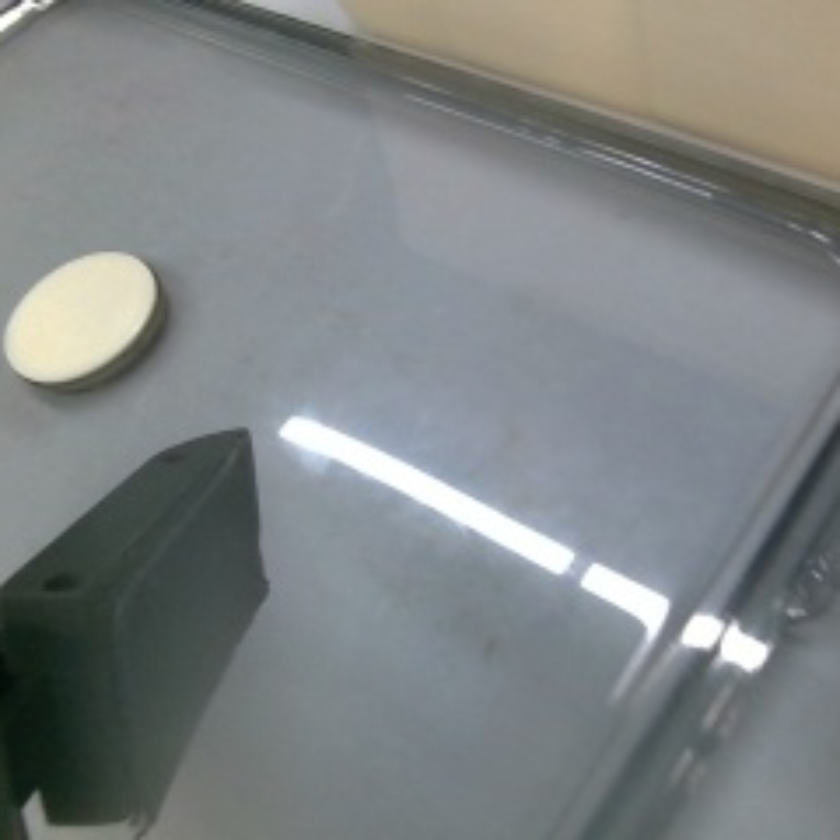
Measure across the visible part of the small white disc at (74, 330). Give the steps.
Actual size ≈ 3.4 cm
Opposite edges: (28, 377), (142, 263)
Size in the image = √((142 - 28)² + (377 - 263)²) = 161 px
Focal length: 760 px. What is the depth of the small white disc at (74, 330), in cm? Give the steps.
Depth = focal length · actual size / size in the image = 760 · 3.4 / 161 = 16.0 cm
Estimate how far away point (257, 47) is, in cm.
21.8
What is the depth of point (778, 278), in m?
0.141
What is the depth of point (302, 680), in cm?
11.9
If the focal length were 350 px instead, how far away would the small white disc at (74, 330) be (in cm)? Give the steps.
Depth = focal length · actual size / size in the image = 350 · 3.4 / 161 = 7.4 cm
